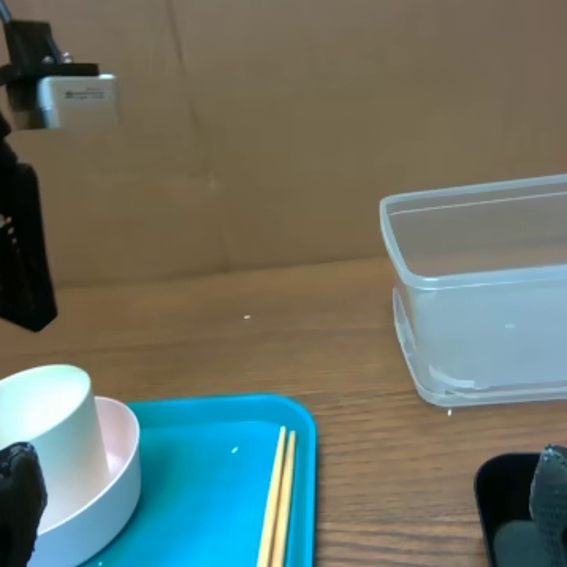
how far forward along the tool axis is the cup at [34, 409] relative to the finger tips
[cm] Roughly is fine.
Approx. 17 centimeters.
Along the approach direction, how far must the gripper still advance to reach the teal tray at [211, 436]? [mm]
Around 223 millimeters to go.
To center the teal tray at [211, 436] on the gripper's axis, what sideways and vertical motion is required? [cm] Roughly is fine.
Shift 6 centimeters left and 19 centimeters down.
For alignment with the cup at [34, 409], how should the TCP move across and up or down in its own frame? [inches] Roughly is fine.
Move 6 inches left and 5 inches down.
